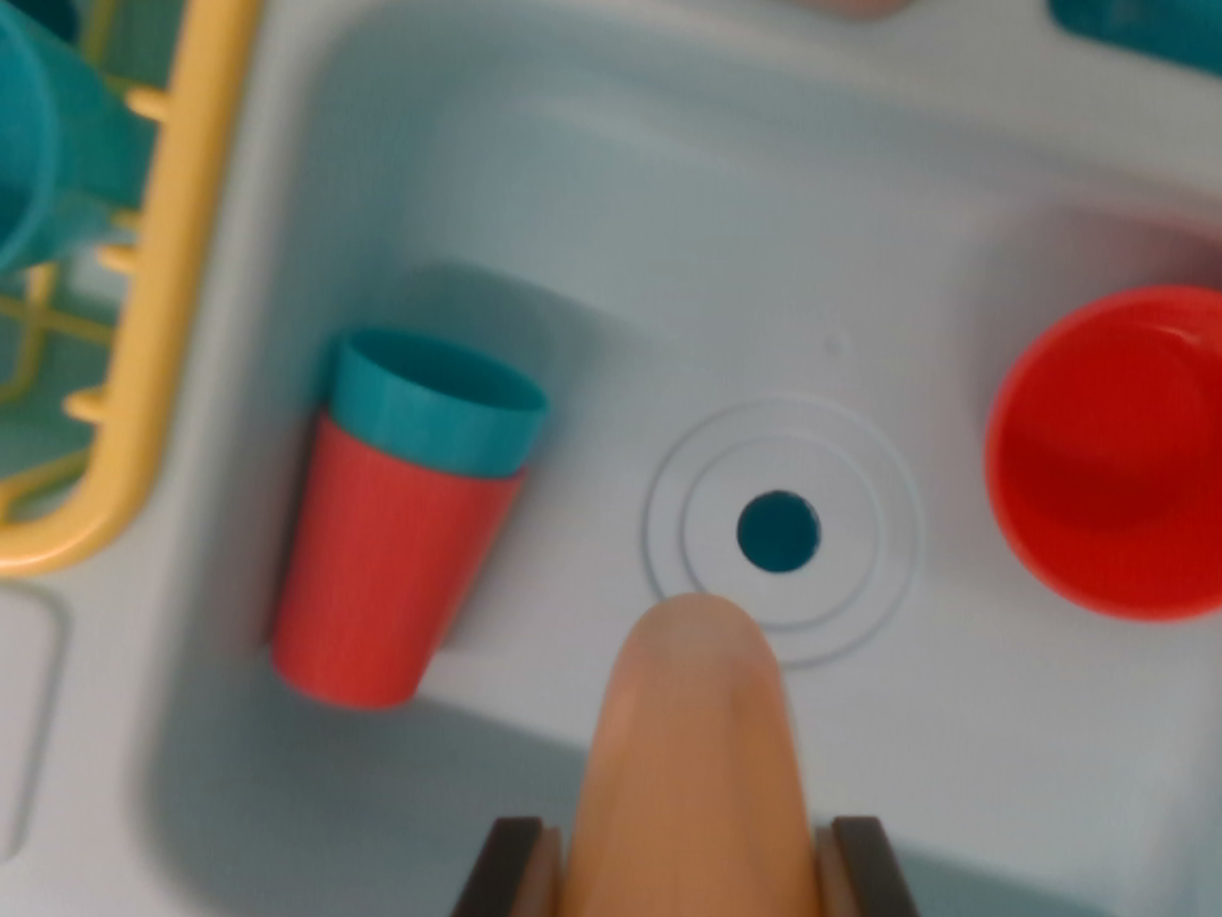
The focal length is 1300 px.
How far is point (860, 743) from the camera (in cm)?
28.5
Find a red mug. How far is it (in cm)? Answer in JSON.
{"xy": [1156, 451], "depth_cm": 26.5}
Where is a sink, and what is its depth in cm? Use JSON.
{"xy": [640, 216], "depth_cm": 27.0}
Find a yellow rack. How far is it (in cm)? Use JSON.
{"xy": [182, 237], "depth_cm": 20.8}
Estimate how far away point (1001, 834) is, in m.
0.285
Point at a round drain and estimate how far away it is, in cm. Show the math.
Pixel: (779, 532)
Edge pixels: (668, 457), (903, 587)
Apparent size = √((903 − 668)² + (587 − 457)²) = 269 px
Physical size ≈ 5.8 cm
Depth = focal length × physical size ÷ apparent size = 1300 × 5.8 ÷ 269 = 28.0 cm
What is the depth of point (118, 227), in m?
0.269
